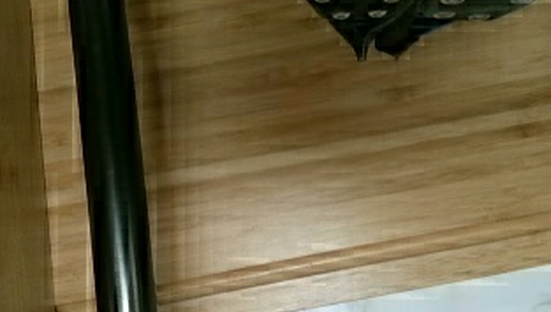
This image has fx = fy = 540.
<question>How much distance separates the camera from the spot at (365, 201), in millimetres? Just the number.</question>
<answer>267</answer>
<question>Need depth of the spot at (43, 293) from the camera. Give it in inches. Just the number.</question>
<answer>9.9</answer>
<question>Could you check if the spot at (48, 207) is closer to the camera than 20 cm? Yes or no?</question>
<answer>No</answer>
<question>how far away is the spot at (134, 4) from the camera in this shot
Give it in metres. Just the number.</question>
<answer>0.279</answer>
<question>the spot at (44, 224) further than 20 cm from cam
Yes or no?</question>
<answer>Yes</answer>
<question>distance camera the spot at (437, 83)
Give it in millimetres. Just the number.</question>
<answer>273</answer>
